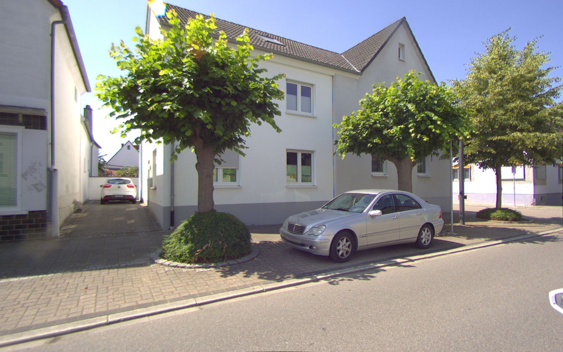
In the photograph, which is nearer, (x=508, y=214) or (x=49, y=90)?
(x=49, y=90)

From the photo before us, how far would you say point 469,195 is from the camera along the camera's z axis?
27.2 metres

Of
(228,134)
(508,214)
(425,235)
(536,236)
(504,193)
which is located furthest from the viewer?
(504,193)

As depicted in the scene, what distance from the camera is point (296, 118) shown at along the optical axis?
38.2 ft

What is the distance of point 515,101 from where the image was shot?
11759mm

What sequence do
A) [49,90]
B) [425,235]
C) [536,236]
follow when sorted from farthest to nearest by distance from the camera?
[536,236] > [49,90] > [425,235]

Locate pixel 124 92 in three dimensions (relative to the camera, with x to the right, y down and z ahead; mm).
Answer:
(-3096, -1597, 5622)

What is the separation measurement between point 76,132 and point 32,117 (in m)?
7.22

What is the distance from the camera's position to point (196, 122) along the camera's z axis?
585cm

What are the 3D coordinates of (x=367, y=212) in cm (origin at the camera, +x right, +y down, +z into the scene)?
(181, 72, 625)

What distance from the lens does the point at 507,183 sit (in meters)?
24.6

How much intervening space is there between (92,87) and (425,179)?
15417mm

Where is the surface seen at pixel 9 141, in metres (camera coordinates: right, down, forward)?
(-6.84, -0.87, 7.20)

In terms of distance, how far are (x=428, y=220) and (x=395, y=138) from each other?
3074 millimetres

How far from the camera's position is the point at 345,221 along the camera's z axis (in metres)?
5.88

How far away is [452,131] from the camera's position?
29.5ft

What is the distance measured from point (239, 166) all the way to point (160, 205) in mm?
2910

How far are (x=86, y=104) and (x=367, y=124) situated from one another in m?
24.9

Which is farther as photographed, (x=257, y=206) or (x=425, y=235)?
(x=257, y=206)

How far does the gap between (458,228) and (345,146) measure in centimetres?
486

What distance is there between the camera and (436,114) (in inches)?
356

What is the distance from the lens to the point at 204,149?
6.27 meters

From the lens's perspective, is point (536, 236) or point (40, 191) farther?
point (536, 236)
